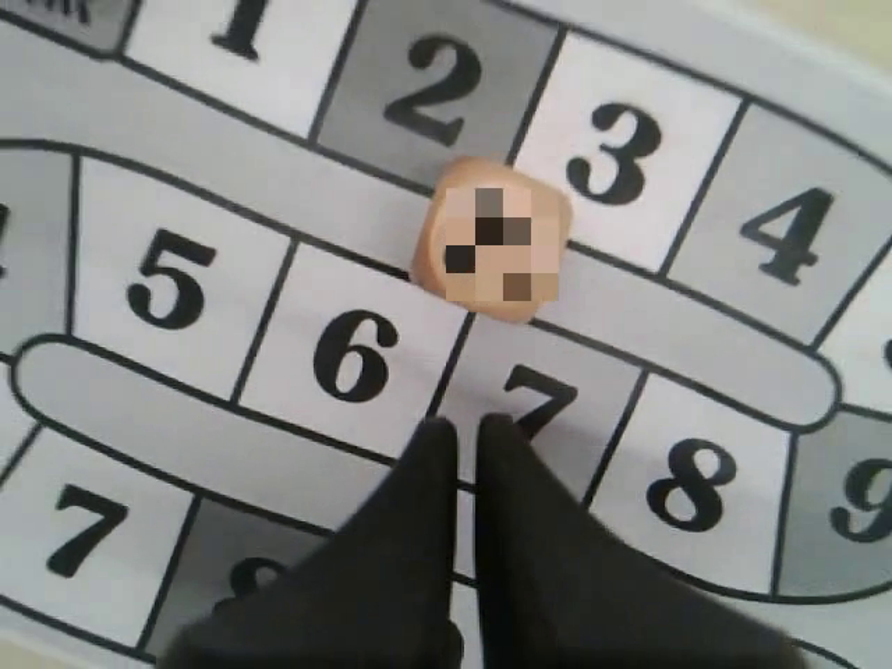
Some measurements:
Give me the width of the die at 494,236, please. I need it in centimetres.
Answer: I'd say 2.8 centimetres.
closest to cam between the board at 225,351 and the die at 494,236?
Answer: The die is nearer the lens.
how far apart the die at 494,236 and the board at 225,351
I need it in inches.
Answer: About 3.0 inches, straight-line.
